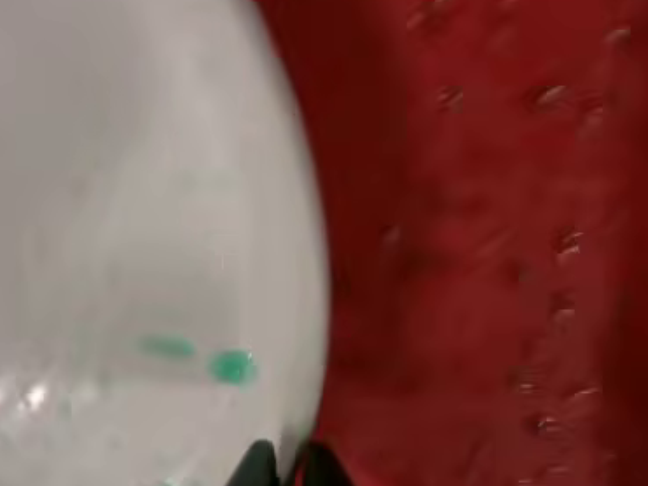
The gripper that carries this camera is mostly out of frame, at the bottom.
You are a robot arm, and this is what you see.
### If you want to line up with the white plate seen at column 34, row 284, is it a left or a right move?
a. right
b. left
b

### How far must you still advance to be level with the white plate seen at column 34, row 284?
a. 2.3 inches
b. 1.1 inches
b

